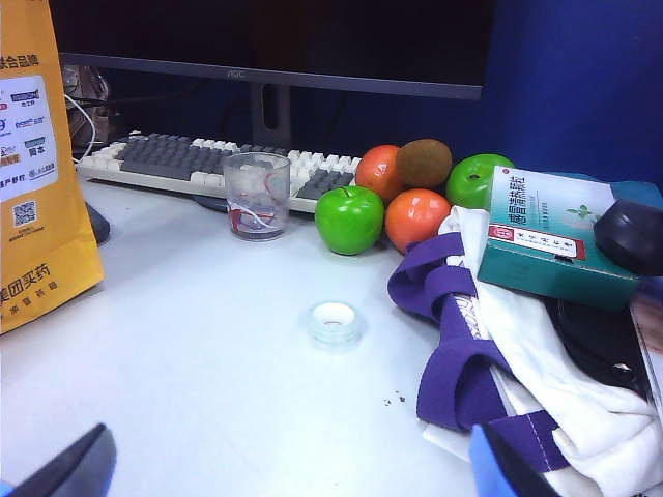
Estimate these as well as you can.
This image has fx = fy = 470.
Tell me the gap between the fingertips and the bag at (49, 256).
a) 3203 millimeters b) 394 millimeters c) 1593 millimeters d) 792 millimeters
b) 394 millimeters
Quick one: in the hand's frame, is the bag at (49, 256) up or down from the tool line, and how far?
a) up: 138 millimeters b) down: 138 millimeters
b) down: 138 millimeters
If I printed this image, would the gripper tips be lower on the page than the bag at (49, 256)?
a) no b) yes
b) yes
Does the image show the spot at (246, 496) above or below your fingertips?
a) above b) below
b) below
